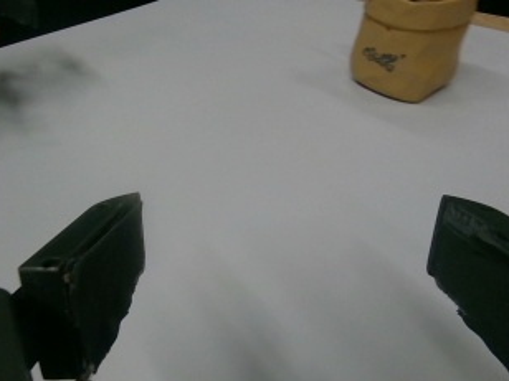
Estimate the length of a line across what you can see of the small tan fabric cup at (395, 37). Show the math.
Actual size ≈ 7.6 cm
Opposite edges: (360, 28), (457, 55)
Size in pixels = √((457 − 360)² + (55 − 28)²) = 101 px
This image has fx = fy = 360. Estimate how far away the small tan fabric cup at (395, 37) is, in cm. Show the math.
Distance from the camera = focal length × actual size ÷ size in pixels = 360 × 7.6 ÷ 101 = 27.1 cm
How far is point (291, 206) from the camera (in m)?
0.224
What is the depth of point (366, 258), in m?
0.192
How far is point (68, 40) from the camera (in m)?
0.482
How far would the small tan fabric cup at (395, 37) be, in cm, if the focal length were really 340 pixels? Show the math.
Distance from the camera = focal length × actual size ÷ size in pixels = 340 × 7.6 ÷ 101 = 25.6 cm
